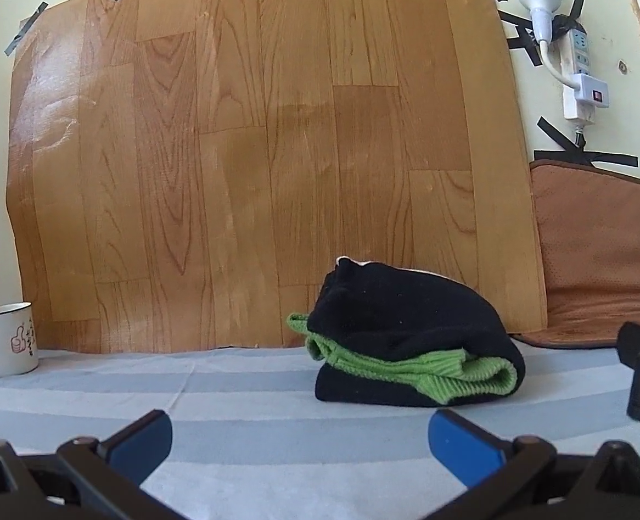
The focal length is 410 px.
Prompt: Tell me the distance from the viewpoint to the striped sheet seen at x=241, y=397.
Response: Approximately 355 millimeters.

Prompt: Is it more than 680 millimeters from the camera to the wooden board seen at x=263, y=150? (yes/no)
Response: No.

Prompt: Check the photo: how much farther is the spot at x=292, y=49 than the white mug seen at x=5, y=340?
Response: By about 113 millimeters.

Prompt: Does the spot at x=491, y=316 lie beyond 200 millimeters of the camera? (yes/no)
Response: Yes.

Prompt: Is the spot at x=626, y=399 more remote from the camera than the spot at x=113, y=39? (yes/no)
Response: No.

